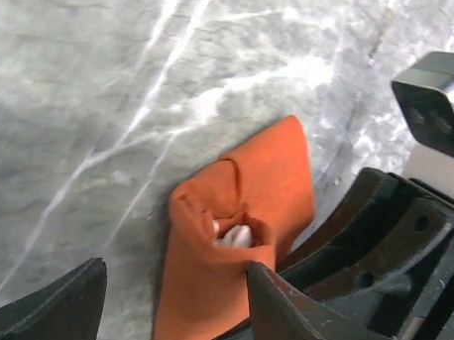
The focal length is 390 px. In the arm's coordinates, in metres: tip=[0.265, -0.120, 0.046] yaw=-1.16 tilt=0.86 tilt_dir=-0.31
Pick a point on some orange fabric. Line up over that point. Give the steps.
Orange fabric: pixel (259, 187)
Spot straight below the gripper: (129, 243)
Gap right in the picture ~ 0.068 m
Gap up in the picture ~ 0.022 m
Picture right, in the arm's axes = (cos(yaw), sin(yaw)) = (cos(-1.16), sin(-1.16)) = (0.399, -0.917)
Picture up, in the arm's axes = (-sin(yaw), cos(yaw)) = (0.917, 0.399)
Move = gap right * picture right + gap up * picture up = 0.068 * (0.399, -0.917) + 0.022 * (0.917, 0.399) = (0.047, -0.054) m
Target = tip + move = (0.265, -0.120) + (0.047, -0.054) = (0.312, -0.174) m
Distance to move = sqrt(0.047**2 + (-0.054)**2) = 0.072 m
Lined up already (within 0.02 m)? 0.072 >= 0.02, so no
